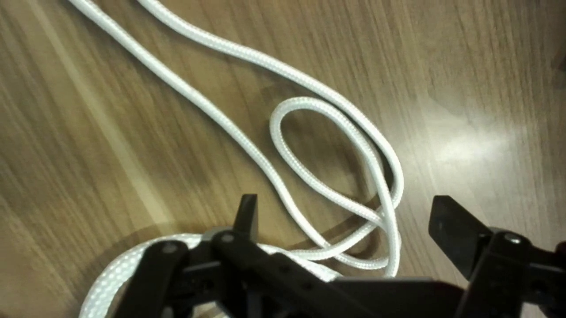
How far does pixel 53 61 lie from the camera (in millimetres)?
161

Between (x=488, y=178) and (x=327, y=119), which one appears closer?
(x=327, y=119)

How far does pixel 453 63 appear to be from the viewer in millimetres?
188

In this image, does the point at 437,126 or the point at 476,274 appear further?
the point at 437,126

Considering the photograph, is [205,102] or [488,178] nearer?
[205,102]

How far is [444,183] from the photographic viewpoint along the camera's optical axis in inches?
8.22

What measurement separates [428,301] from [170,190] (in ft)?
0.487

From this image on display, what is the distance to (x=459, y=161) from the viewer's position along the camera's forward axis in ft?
0.675

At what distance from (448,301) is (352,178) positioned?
0.117m

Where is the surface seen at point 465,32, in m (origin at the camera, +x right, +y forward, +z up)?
(0.103, 0.184, 0.073)

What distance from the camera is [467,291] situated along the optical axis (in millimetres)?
79

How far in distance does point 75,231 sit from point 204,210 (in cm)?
7.4

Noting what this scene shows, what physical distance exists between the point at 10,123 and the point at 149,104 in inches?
2.72

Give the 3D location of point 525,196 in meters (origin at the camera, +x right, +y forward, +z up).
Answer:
(0.163, 0.220, -0.024)

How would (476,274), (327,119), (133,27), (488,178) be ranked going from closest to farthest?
1. (476,274)
2. (133,27)
3. (327,119)
4. (488,178)

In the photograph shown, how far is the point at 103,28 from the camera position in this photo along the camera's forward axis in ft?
0.519

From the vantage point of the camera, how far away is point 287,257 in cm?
9.6

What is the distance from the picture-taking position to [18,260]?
18.8 cm

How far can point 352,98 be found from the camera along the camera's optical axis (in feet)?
0.613

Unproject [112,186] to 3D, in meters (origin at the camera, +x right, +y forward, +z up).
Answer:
(-0.098, 0.184, -0.014)

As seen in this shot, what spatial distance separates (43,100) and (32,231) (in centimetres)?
7.6

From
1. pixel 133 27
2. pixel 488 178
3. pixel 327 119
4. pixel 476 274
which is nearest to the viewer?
pixel 476 274

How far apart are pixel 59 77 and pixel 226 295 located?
0.139 m
